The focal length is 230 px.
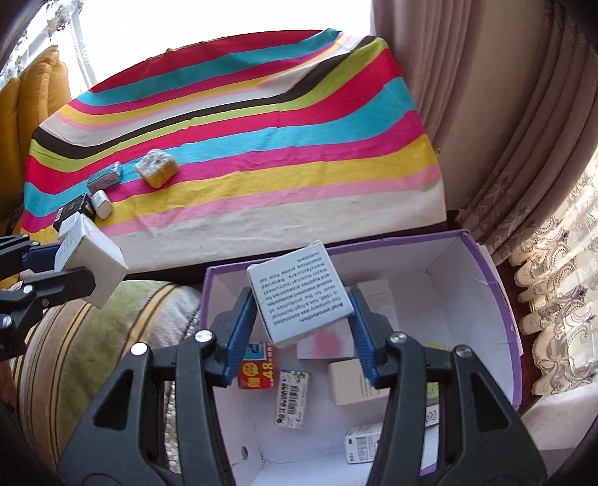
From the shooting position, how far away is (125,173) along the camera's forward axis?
30.4cm

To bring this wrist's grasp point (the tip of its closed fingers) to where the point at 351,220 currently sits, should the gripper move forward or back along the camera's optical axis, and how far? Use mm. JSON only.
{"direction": "forward", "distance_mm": 114}

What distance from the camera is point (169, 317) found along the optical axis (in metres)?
0.168

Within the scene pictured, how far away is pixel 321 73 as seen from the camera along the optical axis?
374 millimetres

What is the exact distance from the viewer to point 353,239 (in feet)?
0.754

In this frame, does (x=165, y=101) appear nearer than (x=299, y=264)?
No

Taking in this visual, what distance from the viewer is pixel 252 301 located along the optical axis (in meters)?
0.105

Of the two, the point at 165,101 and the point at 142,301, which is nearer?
the point at 142,301

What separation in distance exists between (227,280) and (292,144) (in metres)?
0.214

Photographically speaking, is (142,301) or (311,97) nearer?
(142,301)

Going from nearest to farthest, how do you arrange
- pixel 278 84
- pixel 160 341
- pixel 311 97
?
pixel 160 341
pixel 311 97
pixel 278 84

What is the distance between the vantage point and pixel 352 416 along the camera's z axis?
0.211 m

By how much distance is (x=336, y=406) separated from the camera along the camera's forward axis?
220mm

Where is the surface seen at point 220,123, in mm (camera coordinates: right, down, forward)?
(-151, -202, 372)

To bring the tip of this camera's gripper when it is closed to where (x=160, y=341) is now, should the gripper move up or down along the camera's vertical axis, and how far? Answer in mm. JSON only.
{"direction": "down", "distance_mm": 52}

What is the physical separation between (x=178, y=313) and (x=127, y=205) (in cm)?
19.9

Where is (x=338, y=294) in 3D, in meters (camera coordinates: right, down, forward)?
(0.017, 0.028, 0.102)

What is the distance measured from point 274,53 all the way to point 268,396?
727 millimetres

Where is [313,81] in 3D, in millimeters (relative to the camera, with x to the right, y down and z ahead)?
(22, -303, 390)

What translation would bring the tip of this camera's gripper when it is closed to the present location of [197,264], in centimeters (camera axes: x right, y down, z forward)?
(-10.8, -0.4, 8.5)

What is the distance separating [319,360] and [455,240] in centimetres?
22.3

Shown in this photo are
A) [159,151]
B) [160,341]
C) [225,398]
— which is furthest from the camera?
[159,151]

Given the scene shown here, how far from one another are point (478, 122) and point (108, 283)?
0.879 metres

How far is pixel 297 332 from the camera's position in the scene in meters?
0.094

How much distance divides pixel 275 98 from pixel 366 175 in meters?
0.291

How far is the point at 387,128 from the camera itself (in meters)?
0.309

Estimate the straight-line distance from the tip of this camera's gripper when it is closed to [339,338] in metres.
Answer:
0.145
